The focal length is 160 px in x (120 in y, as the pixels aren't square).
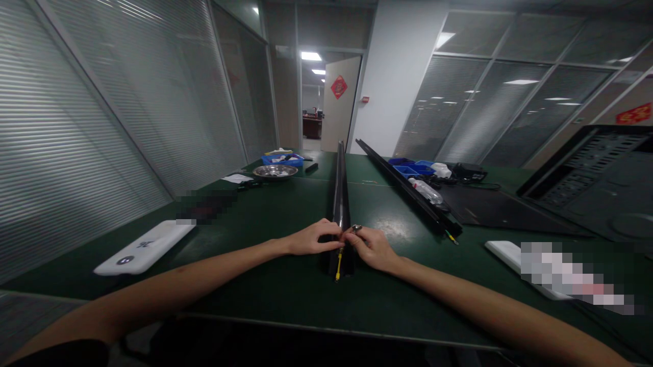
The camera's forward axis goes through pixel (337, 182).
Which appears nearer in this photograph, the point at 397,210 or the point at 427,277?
the point at 427,277

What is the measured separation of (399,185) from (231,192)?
69.6 cm

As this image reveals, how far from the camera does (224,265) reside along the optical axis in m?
0.267

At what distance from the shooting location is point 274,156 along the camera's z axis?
87.9 centimetres

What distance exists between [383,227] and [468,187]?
0.730 m

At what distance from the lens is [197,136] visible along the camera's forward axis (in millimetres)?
1637

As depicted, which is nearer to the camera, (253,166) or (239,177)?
(239,177)

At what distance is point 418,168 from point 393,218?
57.6 cm

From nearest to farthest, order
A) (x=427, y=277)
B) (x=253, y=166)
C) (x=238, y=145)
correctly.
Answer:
1. (x=427, y=277)
2. (x=253, y=166)
3. (x=238, y=145)

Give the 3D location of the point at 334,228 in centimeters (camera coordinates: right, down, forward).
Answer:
(-0.7, 13.9, 36.4)

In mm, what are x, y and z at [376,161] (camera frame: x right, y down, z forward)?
(263, -190, 1079)

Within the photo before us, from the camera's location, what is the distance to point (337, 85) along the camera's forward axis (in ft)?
9.310

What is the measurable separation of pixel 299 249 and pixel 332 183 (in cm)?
44.2

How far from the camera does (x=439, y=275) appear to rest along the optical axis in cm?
28.7

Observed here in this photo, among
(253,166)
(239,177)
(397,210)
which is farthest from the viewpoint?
(253,166)

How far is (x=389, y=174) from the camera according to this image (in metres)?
0.866

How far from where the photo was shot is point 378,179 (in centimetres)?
83.7

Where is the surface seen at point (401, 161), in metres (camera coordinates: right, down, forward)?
(0.412, -0.181, 1.029)

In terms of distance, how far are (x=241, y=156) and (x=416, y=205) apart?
2471mm

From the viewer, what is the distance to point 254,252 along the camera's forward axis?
300 mm

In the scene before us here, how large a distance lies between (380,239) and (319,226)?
13.8 cm

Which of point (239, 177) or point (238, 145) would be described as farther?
point (238, 145)

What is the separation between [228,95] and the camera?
1793 mm
